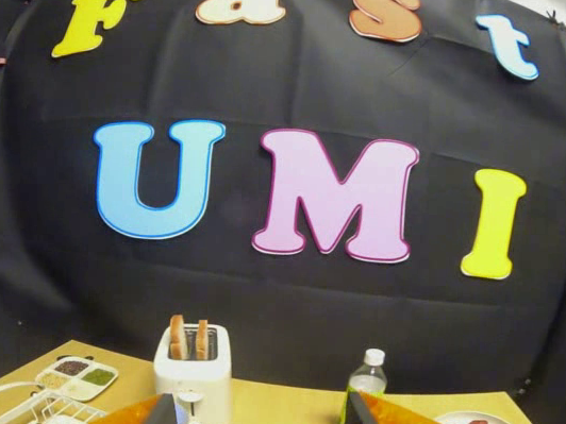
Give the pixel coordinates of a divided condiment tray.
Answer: (78,377)
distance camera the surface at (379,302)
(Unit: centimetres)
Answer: It's 74.8 centimeters away.
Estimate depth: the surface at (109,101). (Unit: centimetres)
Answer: It's 76.4 centimeters away.
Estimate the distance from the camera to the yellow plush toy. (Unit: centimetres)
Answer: This photo doesn't show any yellow plush toy.
